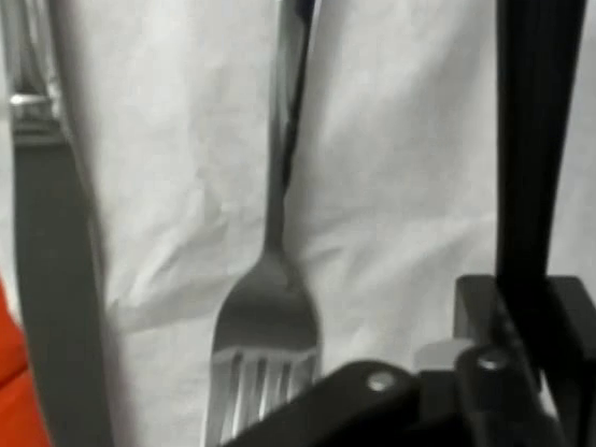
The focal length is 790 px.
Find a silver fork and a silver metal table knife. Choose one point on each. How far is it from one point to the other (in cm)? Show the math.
Silver fork: at (264, 360), depth ≈ 19.5 cm
Silver metal table knife: at (54, 213), depth ≈ 18.2 cm
Gap across the image ≈ 5.9 cm
Depth gap = 19.5 - 18.2 = 1.3 cm
Distance = √(gap across the image² + depth gap²) = √(5.9² + 1.3²) = 6.0 cm
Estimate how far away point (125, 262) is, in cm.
18.8
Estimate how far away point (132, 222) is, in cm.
18.5
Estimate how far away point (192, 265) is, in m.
0.19
